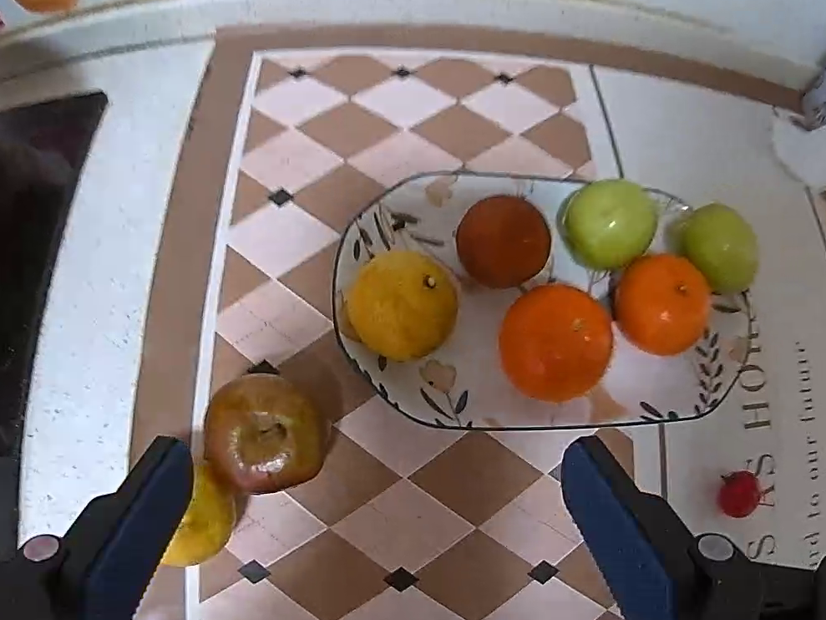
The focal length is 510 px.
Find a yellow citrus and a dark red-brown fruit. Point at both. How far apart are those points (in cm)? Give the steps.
Yellow citrus: pixel (402, 303), depth ≈ 25.2 cm
Dark red-brown fruit: pixel (504, 240), depth ≈ 27.3 cm
Difference in the image plane ≈ 6.7 cm
Depth difference = 27.3 − 25.2 = 2.1 cm
Straight-line distance = √(difference in the image plane² + depth difference²) = √(6.7² + 2.1²) = 7.0 cm
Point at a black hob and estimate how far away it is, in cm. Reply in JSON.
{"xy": [36, 147], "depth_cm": 36.9}
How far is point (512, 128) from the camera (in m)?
0.369
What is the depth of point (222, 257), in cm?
33.2
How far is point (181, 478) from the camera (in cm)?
10.3
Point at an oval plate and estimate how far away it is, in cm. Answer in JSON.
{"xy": [646, 398], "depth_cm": 28.0}
